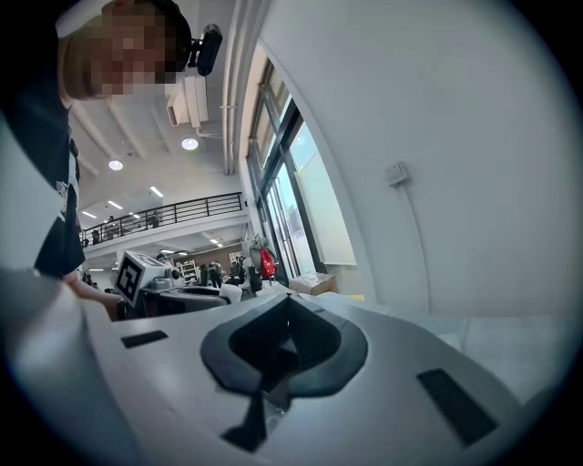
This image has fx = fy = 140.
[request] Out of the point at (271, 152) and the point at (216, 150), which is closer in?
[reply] the point at (271, 152)
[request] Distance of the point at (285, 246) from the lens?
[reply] 2.56 m
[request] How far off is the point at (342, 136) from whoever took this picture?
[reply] 0.65 m
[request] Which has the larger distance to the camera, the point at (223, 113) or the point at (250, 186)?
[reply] the point at (250, 186)
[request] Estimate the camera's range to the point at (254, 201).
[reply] 4.10 m
